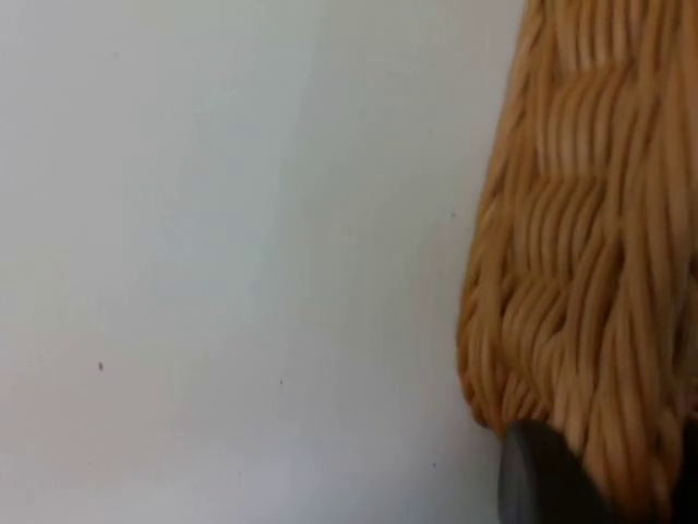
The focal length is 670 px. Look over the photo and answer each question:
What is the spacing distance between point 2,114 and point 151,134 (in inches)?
1.01

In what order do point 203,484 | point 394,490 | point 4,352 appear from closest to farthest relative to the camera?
point 4,352 < point 203,484 < point 394,490

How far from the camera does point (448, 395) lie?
0.590ft

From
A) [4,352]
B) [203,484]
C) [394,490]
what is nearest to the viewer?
[4,352]

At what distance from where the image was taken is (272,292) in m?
0.146

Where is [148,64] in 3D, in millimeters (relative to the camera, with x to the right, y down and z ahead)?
(-39, -40, 129)

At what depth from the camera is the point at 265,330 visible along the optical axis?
0.482 ft

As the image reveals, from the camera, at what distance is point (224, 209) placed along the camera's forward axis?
13.8 centimetres

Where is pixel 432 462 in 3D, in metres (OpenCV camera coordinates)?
(0.021, 0.050, 0.178)

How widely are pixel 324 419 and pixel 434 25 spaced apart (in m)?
0.099

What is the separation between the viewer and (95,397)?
0.127 m

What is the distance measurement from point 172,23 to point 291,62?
26mm

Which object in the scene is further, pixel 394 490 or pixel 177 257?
pixel 394 490

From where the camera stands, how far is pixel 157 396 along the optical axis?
13.4 centimetres

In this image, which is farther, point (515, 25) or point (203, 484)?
point (515, 25)

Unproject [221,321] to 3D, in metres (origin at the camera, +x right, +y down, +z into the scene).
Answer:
(-0.028, 0.010, 0.141)

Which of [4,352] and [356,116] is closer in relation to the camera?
[4,352]

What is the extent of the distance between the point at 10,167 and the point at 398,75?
0.088 metres

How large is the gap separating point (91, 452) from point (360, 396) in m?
0.063

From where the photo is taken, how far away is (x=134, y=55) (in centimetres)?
12.7

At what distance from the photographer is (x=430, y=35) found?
0.541ft

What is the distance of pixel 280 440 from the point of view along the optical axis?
0.152 m
